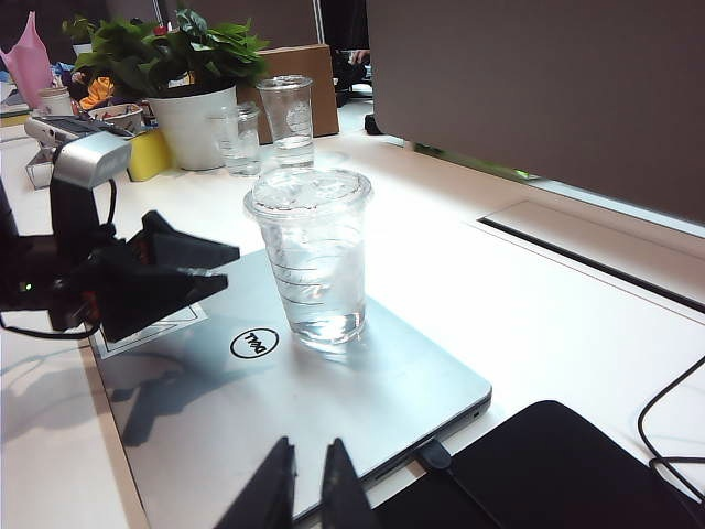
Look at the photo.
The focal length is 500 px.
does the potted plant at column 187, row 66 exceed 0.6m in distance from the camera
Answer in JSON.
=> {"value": true}
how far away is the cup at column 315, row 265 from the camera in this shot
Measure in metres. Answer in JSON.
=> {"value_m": 0.365}
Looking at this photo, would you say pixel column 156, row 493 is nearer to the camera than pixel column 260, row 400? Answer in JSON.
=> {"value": true}
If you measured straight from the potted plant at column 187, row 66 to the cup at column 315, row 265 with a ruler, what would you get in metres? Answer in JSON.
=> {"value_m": 0.689}
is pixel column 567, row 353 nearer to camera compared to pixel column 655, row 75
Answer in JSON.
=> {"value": true}
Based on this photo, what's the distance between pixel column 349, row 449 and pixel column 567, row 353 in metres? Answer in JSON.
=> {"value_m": 0.201}
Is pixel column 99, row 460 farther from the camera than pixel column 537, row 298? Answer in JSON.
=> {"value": false}
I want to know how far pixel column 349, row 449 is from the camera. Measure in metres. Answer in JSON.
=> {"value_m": 0.315}
